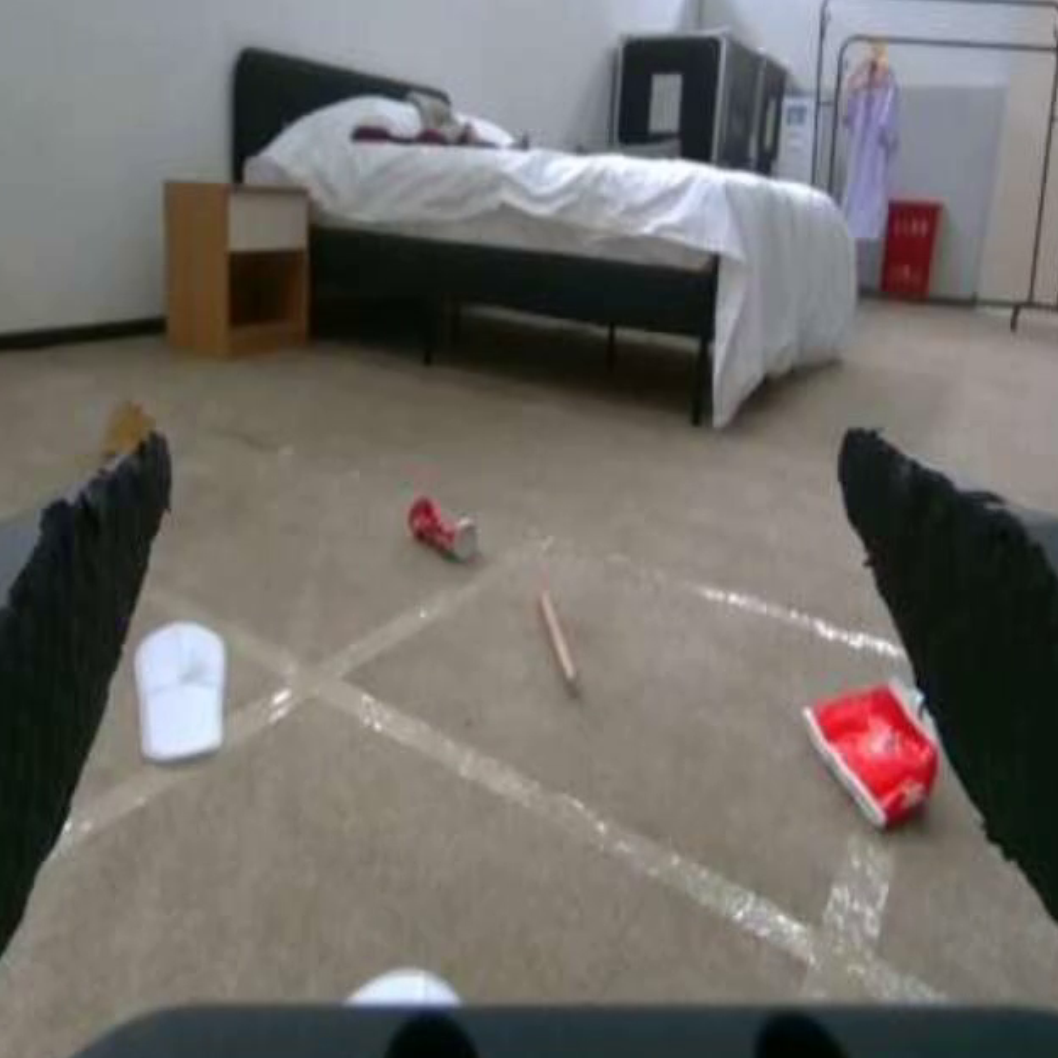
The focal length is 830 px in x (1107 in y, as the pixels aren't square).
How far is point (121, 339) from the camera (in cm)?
297.0
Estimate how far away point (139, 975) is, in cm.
63.9
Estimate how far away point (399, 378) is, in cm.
263.8
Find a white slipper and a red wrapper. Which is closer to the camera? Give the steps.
White slipper: pixel (178, 660), depth ≈ 103.6 cm
Red wrapper: pixel (874, 736), depth ≈ 91.0 cm
Depths: 91.0 < 103.6
Closer to the camera: red wrapper
